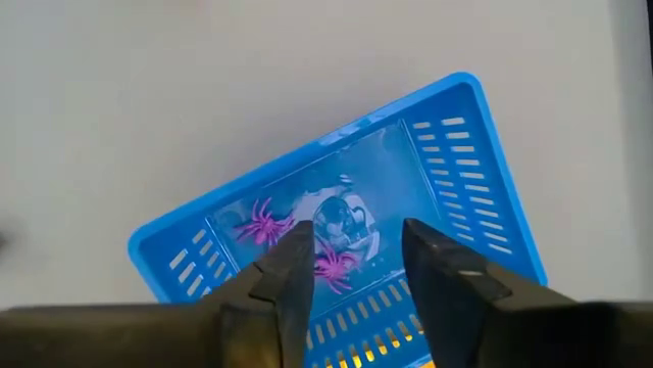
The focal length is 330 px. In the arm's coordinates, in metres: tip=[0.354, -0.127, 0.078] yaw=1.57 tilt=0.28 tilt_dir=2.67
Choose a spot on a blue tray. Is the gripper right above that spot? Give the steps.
Blue tray: at (411, 163)
Spot straight below the gripper: (325, 200)
Gap right in the image ≈ 0.050 m
Gap up in the image ≈ 0.021 m
Image right, in the arm's axes = (cos(yaw), sin(yaw)) = (cos(1.57), sin(1.57)) = (0.001, 1.000)
Image up, in the arm's axes = (-sin(yaw), cos(yaw)) = (-1.000, 0.001)
Move = gap right × image right + gap up × image up = 0.050 × (0.001, 1.000) + 0.021 × (-1.000, 0.001) = (-0.021, 0.050) m
Goal = tip + move = (0.354, -0.127) + (-0.021, 0.050) = (0.333, -0.077) m
Distance to move = √((-0.021)² + 0.050²) = 0.054 m
Lined up (within 0.02 m)? 0.054 ≥ 0.02, so no
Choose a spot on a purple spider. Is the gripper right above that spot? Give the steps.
Purple spider: at (263, 228)
Spot straight below the gripper: (325, 200)
Gap right in the image ≈ -0.035 m
Gap up in the image ≈ -0.015 m
Image right, in the arm's axes = (cos(yaw), sin(yaw)) = (cos(1.57), sin(1.57)) = (0.001, 1.000)
Image up, in the arm's axes = (-sin(yaw), cos(yaw)) = (-1.000, 0.001)
Move = gap right × image right + gap up × image up = -0.035 × (0.001, 1.000) + (-0.015) × (-1.000, 0.001) = (0.015, -0.035) m
Goal = tip + move = (0.354, -0.127) + (0.015, -0.035) = (0.369, -0.162) m
Distance to move = √(0.015² + (-0.035)²) = 0.038 m
Lined up (within 0.02 m)? 0.038 ≥ 0.02, so no
